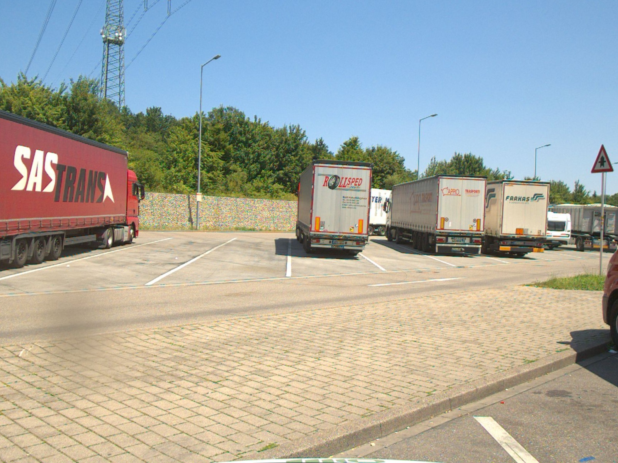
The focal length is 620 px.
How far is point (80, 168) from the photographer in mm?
21669

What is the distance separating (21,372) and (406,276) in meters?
15.0

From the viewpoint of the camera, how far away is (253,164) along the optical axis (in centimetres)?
5849

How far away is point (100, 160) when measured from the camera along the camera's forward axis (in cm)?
2388

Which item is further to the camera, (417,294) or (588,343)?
(417,294)

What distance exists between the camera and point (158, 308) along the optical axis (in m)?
10.9

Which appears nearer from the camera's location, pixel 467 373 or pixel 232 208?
pixel 467 373

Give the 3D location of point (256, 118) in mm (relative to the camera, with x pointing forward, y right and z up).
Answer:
(59548, -4995, 10322)

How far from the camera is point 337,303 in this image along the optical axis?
1209 centimetres

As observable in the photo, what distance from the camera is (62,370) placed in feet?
19.0

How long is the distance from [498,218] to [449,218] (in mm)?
3276

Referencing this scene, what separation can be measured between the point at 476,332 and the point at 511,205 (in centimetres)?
2613

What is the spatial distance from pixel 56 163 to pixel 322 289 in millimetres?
10056

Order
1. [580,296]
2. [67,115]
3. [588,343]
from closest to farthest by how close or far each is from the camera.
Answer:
1. [588,343]
2. [580,296]
3. [67,115]

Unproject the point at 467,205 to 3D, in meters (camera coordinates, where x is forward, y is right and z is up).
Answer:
(32.19, 8.15, 1.27)

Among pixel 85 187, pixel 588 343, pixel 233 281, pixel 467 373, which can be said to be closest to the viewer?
pixel 467 373

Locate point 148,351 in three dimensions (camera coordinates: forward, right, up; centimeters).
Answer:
(667, -171, -122)

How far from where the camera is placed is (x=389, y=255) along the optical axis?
98.9ft

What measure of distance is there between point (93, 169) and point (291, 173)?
37.9 metres

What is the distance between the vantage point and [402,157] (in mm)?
73537

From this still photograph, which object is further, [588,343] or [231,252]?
[231,252]

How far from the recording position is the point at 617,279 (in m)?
8.57

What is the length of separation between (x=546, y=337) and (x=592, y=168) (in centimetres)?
1036
